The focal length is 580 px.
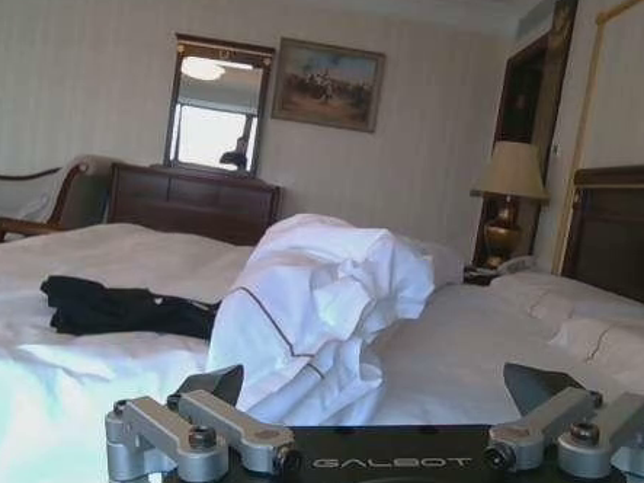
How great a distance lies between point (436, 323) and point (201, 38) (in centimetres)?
327.5

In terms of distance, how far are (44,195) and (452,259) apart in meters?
2.813

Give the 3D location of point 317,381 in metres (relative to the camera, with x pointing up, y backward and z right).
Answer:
(-0.198, -0.808, -0.005)

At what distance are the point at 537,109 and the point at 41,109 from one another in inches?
138.27

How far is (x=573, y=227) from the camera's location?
264.0cm

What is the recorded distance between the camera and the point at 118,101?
14.117 ft

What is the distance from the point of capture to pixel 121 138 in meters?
4.330

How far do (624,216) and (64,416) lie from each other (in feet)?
7.091

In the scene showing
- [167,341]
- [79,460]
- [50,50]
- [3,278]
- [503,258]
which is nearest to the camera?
[79,460]

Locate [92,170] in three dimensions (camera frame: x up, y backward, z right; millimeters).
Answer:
(450, -3714, -1463)

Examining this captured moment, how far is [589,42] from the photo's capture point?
2.911 m

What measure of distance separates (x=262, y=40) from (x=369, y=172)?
126.5 cm

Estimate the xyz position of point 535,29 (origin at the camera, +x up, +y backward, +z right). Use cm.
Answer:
(141.6, -377.7, 143.2)

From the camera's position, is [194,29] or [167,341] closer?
[167,341]

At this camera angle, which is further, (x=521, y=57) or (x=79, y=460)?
(x=521, y=57)

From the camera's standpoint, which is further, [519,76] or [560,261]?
[519,76]

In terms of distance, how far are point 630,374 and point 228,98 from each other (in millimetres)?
3585

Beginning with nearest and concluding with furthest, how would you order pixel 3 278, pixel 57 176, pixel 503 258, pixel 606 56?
pixel 3 278 < pixel 606 56 < pixel 503 258 < pixel 57 176

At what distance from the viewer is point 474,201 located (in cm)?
440.6

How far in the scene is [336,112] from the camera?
170.56 inches

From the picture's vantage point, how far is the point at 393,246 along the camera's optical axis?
0.957 meters

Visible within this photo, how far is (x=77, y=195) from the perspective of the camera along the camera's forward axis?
3737mm

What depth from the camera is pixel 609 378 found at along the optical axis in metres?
1.305
